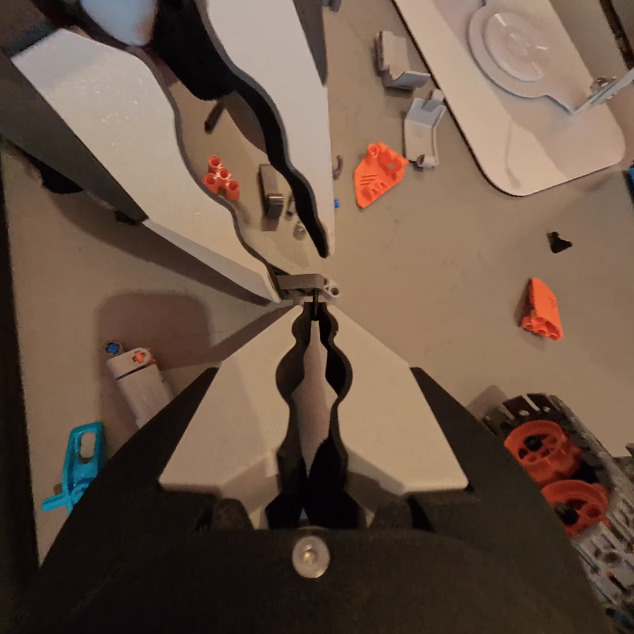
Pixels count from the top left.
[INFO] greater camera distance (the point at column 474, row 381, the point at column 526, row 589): the point at column 474, row 381
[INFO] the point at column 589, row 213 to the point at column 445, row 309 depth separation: 2.3 in
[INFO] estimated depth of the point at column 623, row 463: 5.9 in
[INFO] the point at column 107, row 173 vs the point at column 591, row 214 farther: the point at column 591, row 214
